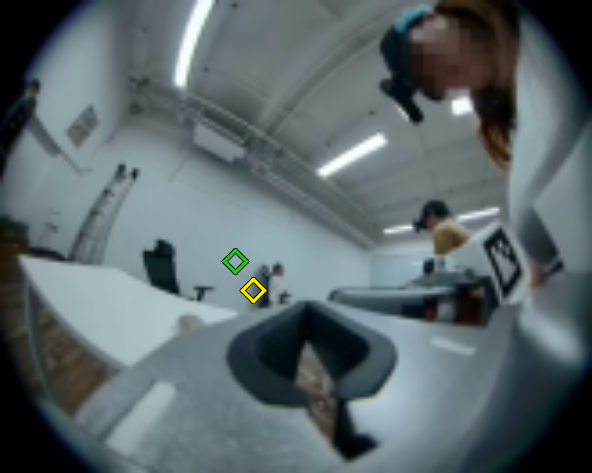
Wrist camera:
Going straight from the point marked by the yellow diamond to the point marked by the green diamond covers 0.6m.
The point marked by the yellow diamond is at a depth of 2.3m.
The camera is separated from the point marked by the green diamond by 2.3m.
